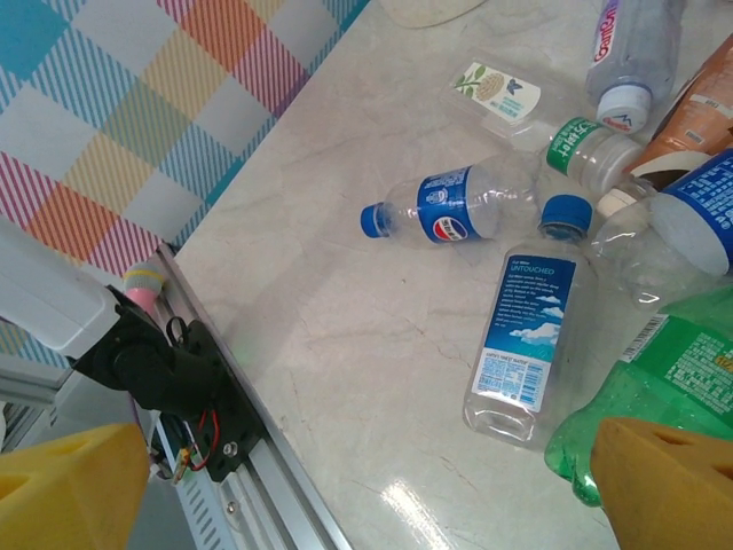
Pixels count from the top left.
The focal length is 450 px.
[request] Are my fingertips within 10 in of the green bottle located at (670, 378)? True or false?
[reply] True
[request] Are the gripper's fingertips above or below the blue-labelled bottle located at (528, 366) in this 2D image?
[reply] In the 2D image, the gripper's fingertips are below the blue-labelled bottle located at (528, 366).
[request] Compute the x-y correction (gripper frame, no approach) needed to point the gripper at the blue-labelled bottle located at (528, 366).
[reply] The gripper should go 9.2 cm right and 8.4 cm down.
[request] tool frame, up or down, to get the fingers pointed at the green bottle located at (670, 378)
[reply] In the gripper's own frame, pointing straight at the green bottle located at (670, 378) requires the gripper to move down.
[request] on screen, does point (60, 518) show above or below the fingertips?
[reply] Point (60, 518) appears below the fingertips in the photo.
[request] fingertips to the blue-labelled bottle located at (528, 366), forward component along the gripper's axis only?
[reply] About 13.6 cm along the axis.
